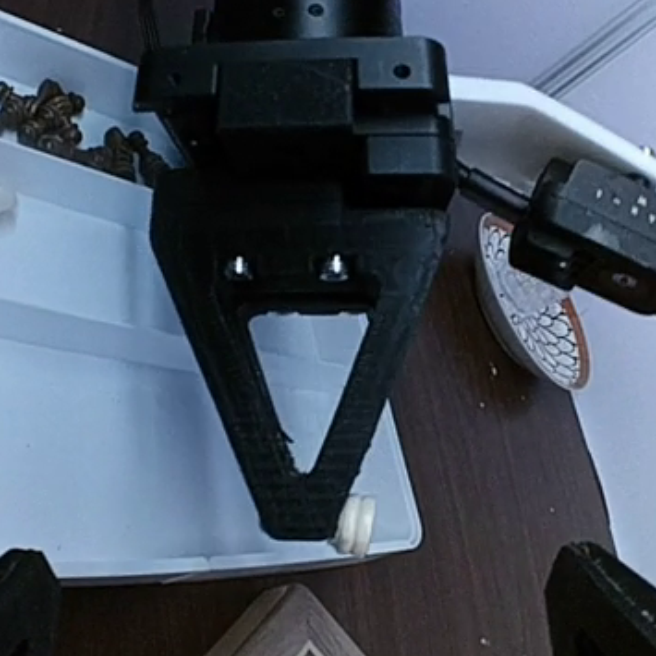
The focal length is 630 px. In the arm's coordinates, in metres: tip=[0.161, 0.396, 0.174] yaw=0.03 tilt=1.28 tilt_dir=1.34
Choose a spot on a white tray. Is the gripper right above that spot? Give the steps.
White tray: pixel (28, 405)
Going straight down, the gripper lands at: (11, 646)
Error right in the image: about -0.014 m (measured in the arm's xy plane; from this camera angle, the point appears right of the landing spot)
Error up in the image: about 0.097 m
Image right, in the arm's axes = (cos(yaw), sin(yaw)) = (cos(0.03), sin(0.03)) = (1.000, 0.030)
Image up, in the arm's axes = (-sin(yaw), cos(yaw)) = (-0.030, 1.000)
Move = error right * image right + error up * image up = -0.014 * (1.000, 0.030) + 0.097 * (-0.030, 1.000) = (-0.017, 0.097) m
Target = tip + move = (0.161, 0.396) + (-0.017, 0.097) = (0.144, 0.493) m
Distance to move = sqrt((-0.017)^2 + 0.097^2) = 0.098 m
Lined up (within 0.02 m)? 0.098 >= 0.02, so no
